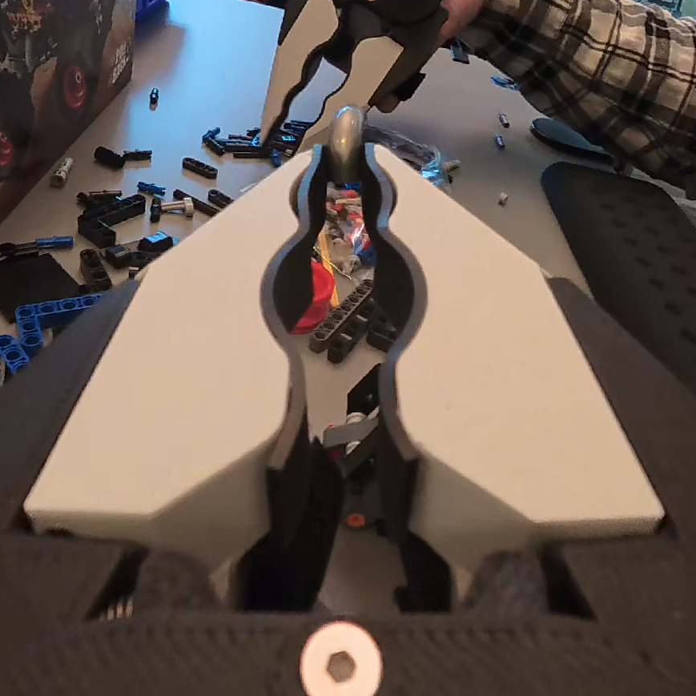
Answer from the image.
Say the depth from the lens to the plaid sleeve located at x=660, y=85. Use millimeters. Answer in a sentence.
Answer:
The camera is separated from the plaid sleeve located at x=660, y=85 by 403 millimetres.
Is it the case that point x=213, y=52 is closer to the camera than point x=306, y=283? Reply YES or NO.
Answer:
NO.
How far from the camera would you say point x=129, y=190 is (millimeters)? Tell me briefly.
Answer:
The camera is separated from point x=129, y=190 by 344 millimetres.
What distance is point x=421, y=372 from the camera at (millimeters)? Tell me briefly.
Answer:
Measured from the camera, point x=421, y=372 is 82 millimetres away.
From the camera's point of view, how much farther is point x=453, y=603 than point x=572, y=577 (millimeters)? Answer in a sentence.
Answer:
Behind point x=572, y=577, at a greater camera distance, sits point x=453, y=603, by 156 millimetres.
